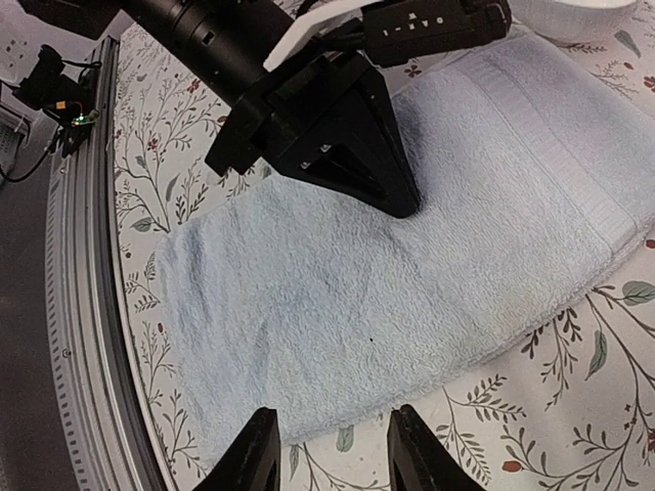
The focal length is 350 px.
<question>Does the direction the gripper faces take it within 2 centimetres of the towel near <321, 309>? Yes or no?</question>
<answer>no</answer>
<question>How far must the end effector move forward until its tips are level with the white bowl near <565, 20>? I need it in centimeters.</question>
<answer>13</answer>
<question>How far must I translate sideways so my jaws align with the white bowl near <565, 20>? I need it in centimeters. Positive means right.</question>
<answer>15</answer>
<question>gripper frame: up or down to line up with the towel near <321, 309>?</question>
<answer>down</answer>
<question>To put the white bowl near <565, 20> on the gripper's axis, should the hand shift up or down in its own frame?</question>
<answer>up</answer>
